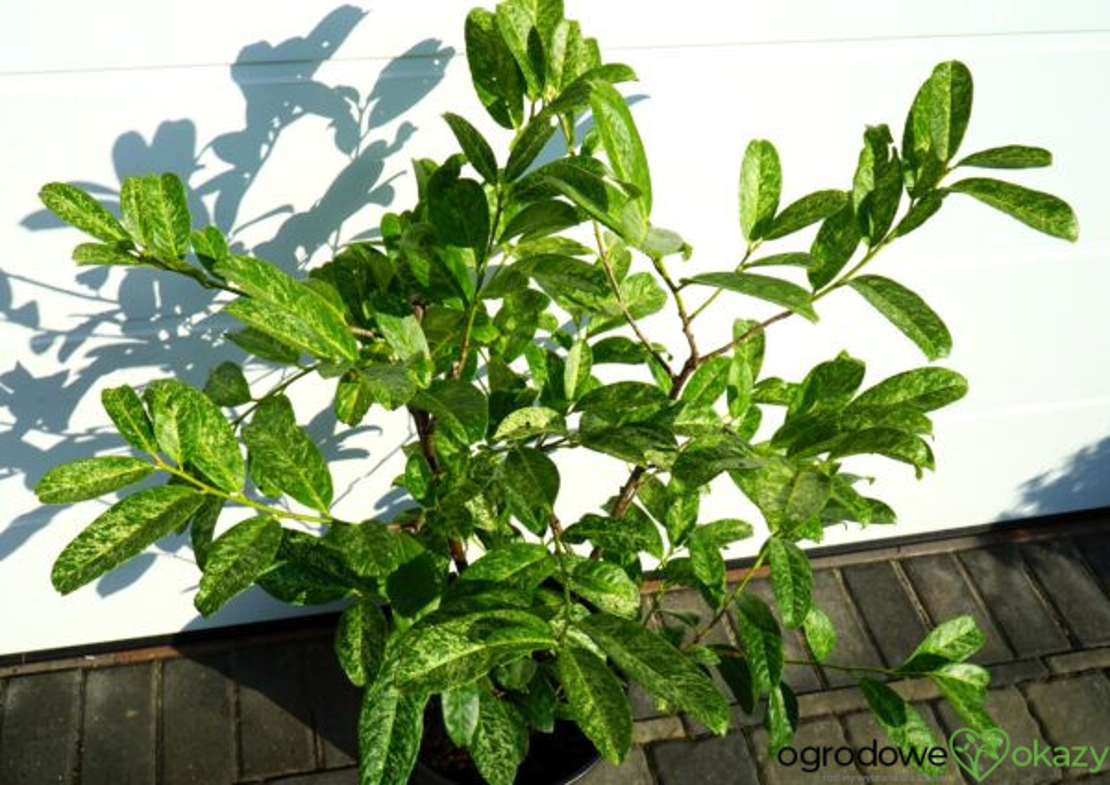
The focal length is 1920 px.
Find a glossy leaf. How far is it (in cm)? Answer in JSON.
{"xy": [467, 647], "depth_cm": 161.4}
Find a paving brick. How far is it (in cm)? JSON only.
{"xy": [272, 711], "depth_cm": 254.6}
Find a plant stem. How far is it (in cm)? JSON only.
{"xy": [241, 497], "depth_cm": 167.9}
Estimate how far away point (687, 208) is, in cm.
228.0
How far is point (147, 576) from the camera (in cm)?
250.6
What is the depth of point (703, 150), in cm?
222.7
